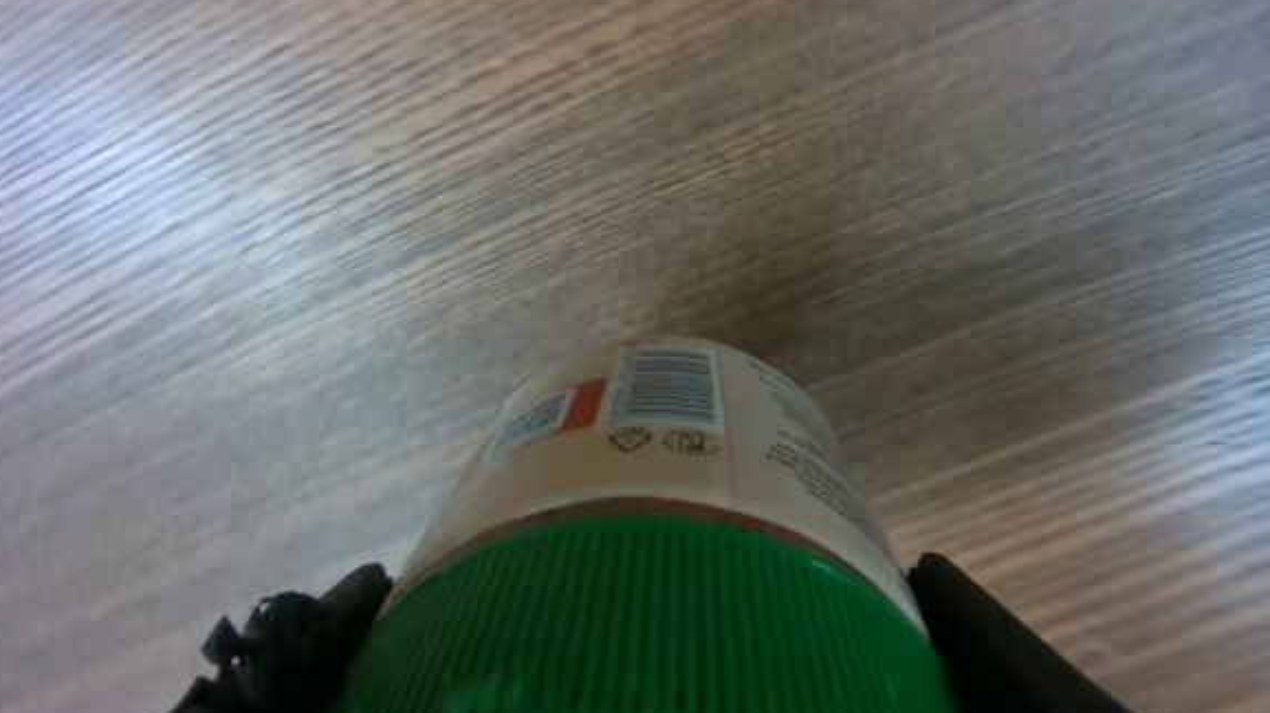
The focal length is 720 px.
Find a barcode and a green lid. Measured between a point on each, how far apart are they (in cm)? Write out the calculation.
Barcode: at (665, 395), depth ≈ 9.8 cm
Green lid: at (621, 626), depth ≈ 6.4 cm
Difference in the image plane ≈ 1.9 cm
Depth difference = 9.8 - 6.4 = 3.4 cm
Straight-line distance = √(difference in the image plane² + depth difference²) = √(1.9² + 3.4²) = 3.9 cm
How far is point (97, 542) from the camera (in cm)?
19.6
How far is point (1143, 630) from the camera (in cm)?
19.5
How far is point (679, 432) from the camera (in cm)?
8.8
